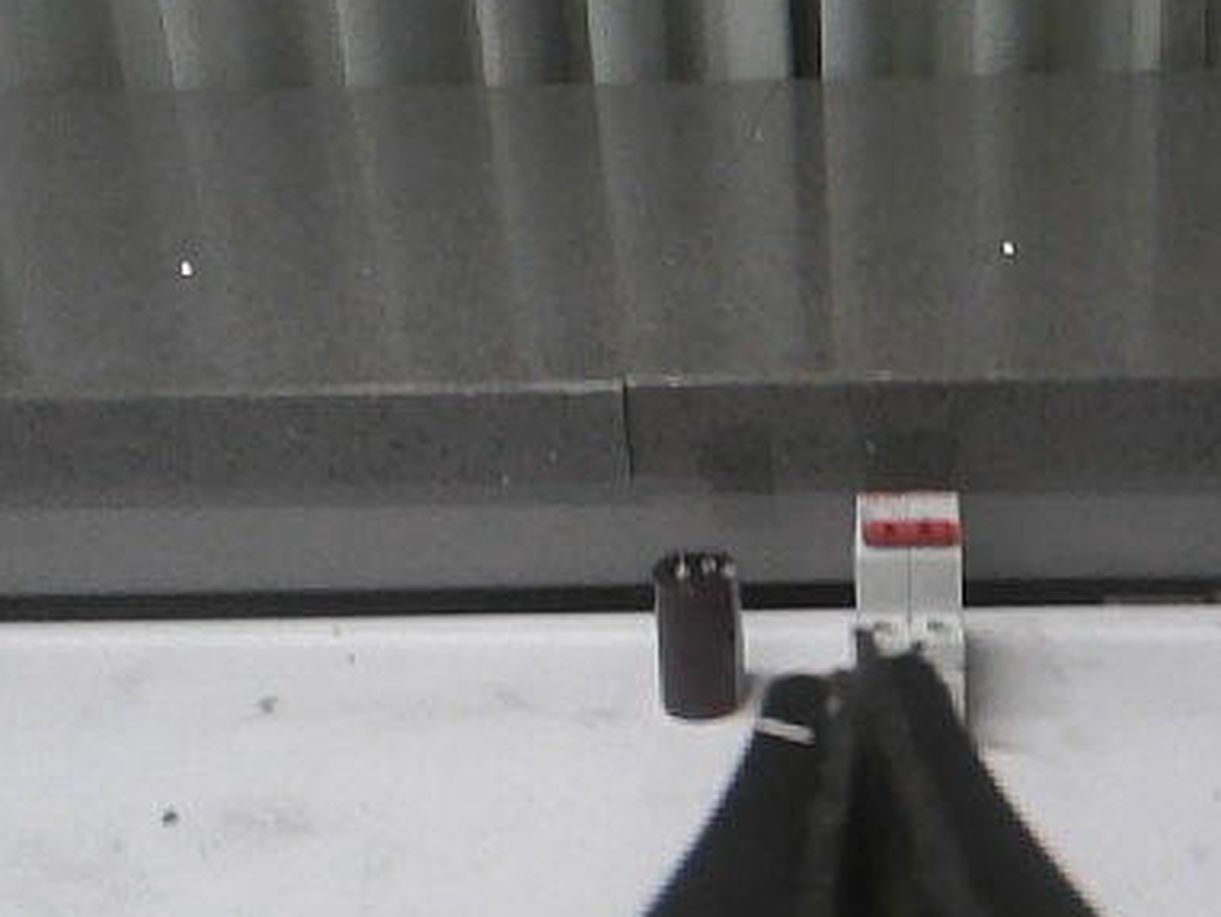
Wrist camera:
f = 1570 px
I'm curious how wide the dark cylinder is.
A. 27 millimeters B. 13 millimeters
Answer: A.
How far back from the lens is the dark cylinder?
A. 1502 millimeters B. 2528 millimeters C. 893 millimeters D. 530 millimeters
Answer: D.
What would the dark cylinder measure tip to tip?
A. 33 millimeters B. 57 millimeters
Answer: B.
